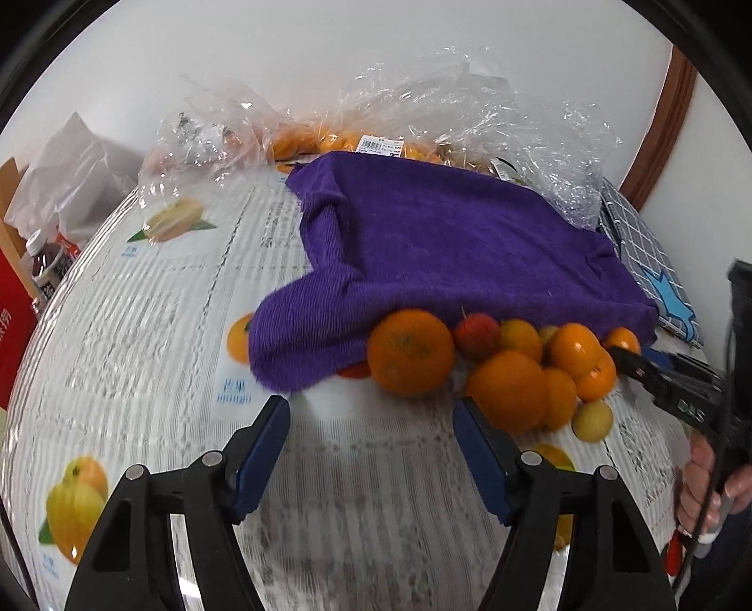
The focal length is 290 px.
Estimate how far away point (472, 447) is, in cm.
8.8
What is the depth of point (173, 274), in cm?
16.4
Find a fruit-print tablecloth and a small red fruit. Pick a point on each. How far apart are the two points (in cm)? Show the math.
Fruit-print tablecloth: pixel (141, 329), depth ≈ 13.4 cm
Small red fruit: pixel (477, 329), depth ≈ 12.7 cm
Difference in the image plane ≈ 18.9 cm
Depth difference = 13.4 − 12.7 = 0.7 cm
Total distance = √(difference in the image plane² + depth difference²) = √(18.9² + 0.7²) = 18.9 cm
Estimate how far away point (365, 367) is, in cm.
14.6
